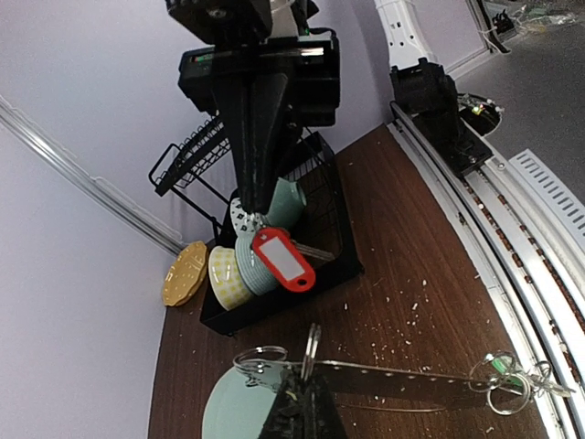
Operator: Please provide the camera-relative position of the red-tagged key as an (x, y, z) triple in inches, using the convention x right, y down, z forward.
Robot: -0.6, 0.4, 6.8
